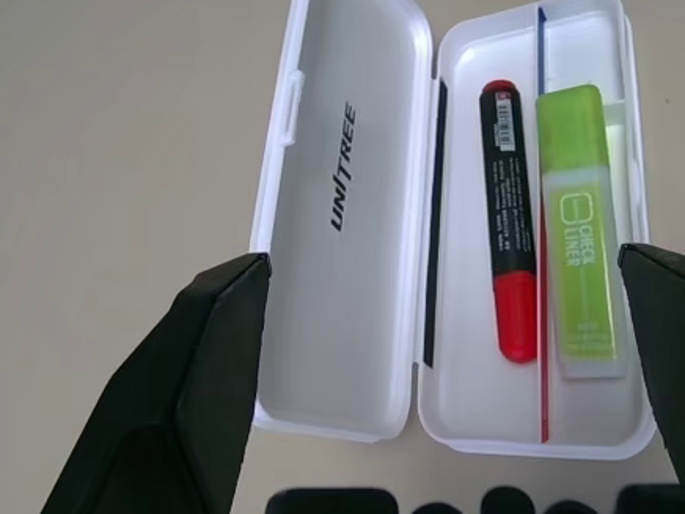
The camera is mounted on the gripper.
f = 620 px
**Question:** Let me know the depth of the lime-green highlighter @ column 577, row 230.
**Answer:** 8.8 in

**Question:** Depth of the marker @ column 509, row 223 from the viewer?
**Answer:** 9.6 in

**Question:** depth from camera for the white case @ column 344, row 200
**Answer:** 9.3 in

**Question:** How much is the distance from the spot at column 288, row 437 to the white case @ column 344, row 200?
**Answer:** 4.4 in

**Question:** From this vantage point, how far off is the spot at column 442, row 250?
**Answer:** 10.4 in

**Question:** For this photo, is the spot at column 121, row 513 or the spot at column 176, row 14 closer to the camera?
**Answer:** The spot at column 121, row 513

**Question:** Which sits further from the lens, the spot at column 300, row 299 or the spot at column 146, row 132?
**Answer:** The spot at column 146, row 132

